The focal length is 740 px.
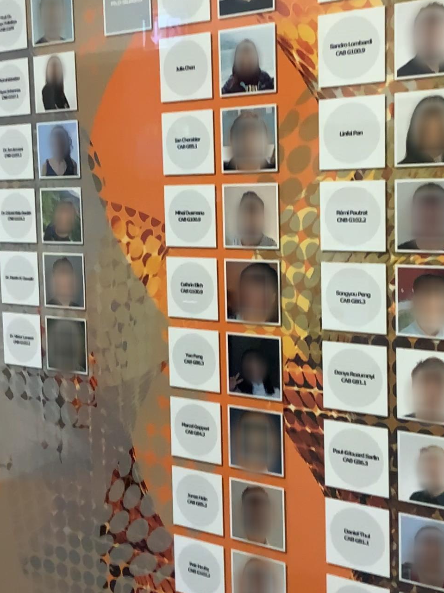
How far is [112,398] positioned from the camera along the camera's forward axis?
1003 mm

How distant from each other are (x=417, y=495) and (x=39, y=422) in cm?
55

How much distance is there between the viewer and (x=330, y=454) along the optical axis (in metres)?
0.84

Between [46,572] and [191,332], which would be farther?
[46,572]

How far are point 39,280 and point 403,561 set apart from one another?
0.59 meters

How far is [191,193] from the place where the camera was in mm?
887

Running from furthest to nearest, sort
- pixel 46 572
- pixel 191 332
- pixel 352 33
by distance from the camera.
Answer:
pixel 46 572 > pixel 191 332 > pixel 352 33

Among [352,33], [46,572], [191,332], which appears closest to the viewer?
[352,33]

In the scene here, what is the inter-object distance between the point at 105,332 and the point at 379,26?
519mm

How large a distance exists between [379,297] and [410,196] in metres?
0.11

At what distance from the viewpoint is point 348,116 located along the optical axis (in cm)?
77

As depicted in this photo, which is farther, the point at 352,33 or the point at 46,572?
the point at 46,572

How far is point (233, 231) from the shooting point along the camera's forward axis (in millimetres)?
865

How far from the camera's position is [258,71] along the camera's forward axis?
0.82 m

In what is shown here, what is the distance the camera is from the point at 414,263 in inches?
29.5

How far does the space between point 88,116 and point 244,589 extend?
24.4 inches

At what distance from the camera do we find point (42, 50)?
39.0 inches

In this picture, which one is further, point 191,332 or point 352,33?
point 191,332

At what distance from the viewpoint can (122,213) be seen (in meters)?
0.95

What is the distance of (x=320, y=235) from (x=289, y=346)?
0.13 m

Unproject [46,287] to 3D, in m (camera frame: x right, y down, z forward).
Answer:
(-0.24, -0.01, 1.04)

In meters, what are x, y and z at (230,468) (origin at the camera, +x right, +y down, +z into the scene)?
(0.01, 0.21, 0.91)

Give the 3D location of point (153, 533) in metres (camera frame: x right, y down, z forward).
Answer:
(-0.09, 0.31, 0.99)
